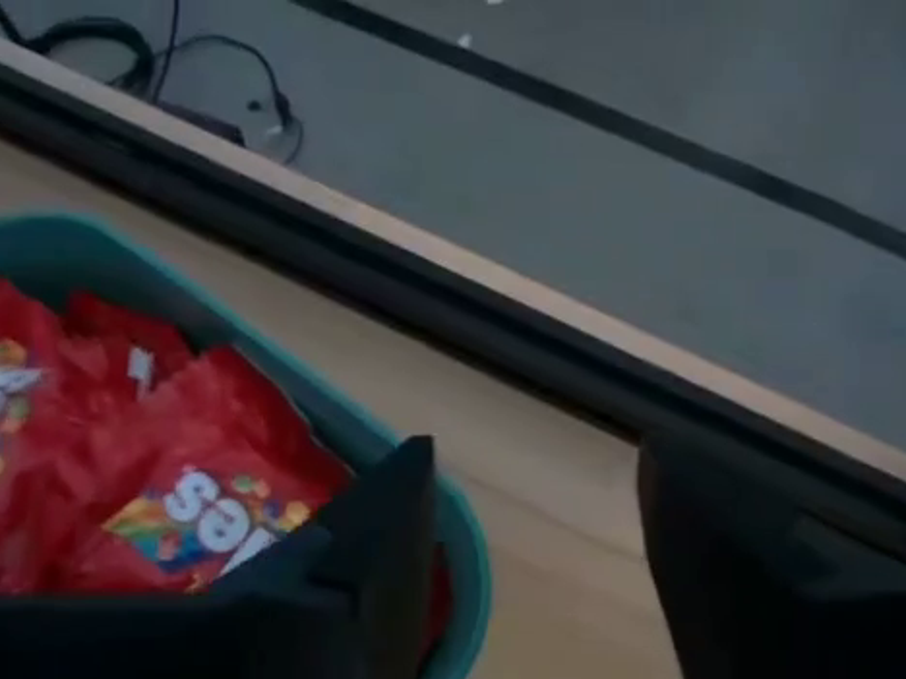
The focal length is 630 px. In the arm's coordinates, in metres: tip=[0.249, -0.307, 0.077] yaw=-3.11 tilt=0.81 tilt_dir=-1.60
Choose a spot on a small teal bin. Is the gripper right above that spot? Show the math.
Small teal bin: at (55, 252)
Where the gripper would land: (478, 540)
Error right in the picture ≈ -0.113 m
Error up in the picture ≈ 0.061 m
Picture right, in the arm's axes = (cos(yaw), sin(yaw)) = (cos(-3.11), sin(-3.11)) = (-1.000, -0.032)
Picture up, in the arm's axes = (-sin(yaw), cos(yaw)) = (0.032, -1.000)
Move = error right × picture right + error up × picture up = -0.113 × (-1.000, -0.032) + 0.061 × (0.032, -1.000) = (0.115, -0.057) m
Goal = tip + move = (0.249, -0.307) + (0.115, -0.057) = (0.364, -0.364) m
Distance to move = √(0.115² + (-0.057)²) = 0.128 m
Lined up (within 0.02 m)? 0.128 ≥ 0.02, so no
